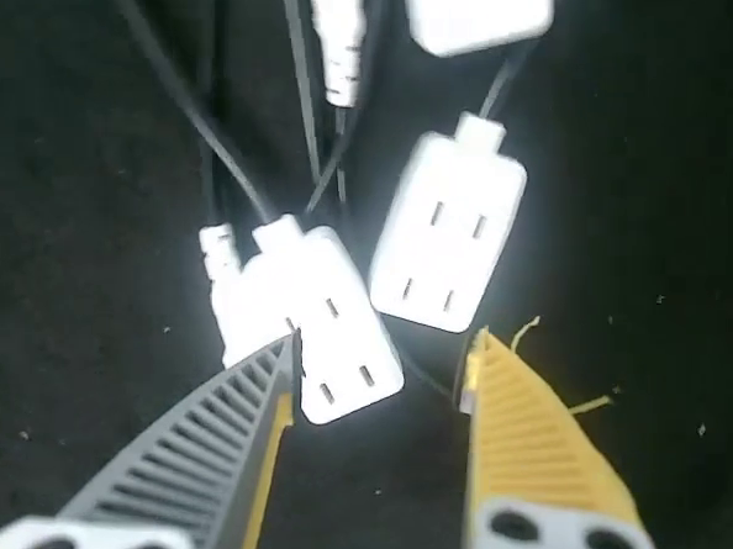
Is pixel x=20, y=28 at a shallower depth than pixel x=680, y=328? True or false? True
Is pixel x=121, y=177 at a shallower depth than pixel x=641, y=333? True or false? True
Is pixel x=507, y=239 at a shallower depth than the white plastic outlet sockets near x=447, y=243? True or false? False
